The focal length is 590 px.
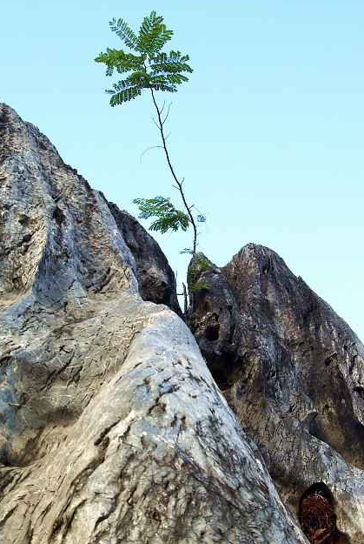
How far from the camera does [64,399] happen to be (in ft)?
22.2

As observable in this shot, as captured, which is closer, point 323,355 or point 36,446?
point 36,446

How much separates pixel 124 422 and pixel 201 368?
145cm

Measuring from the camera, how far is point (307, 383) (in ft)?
39.0

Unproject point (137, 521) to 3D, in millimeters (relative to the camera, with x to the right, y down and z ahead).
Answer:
(-349, 1968, 4597)

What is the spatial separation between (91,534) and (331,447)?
6.61 metres

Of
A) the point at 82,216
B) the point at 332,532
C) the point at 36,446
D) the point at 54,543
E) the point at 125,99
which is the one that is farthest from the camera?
the point at 125,99

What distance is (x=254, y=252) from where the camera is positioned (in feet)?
46.7

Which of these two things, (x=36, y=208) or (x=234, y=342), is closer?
(x=36, y=208)

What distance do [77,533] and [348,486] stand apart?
604 cm

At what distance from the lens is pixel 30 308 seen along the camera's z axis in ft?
25.4

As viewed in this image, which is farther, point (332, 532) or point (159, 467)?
point (332, 532)

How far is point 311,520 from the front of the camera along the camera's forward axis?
902 cm

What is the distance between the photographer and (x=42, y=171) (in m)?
10.9

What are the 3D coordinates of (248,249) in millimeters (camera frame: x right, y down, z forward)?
(1614, -541, 14405)

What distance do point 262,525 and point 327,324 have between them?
27.4 ft

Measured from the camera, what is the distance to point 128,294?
8672mm

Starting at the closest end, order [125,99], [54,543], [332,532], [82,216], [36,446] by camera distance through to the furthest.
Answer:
[54,543], [36,446], [332,532], [82,216], [125,99]

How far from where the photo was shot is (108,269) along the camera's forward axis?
962 cm

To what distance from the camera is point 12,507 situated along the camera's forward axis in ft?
17.6

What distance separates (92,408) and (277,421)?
16.3ft

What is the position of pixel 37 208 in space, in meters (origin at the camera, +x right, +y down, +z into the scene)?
(-2.31, -1.01, 9.50)

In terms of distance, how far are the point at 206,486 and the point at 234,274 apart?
941 centimetres
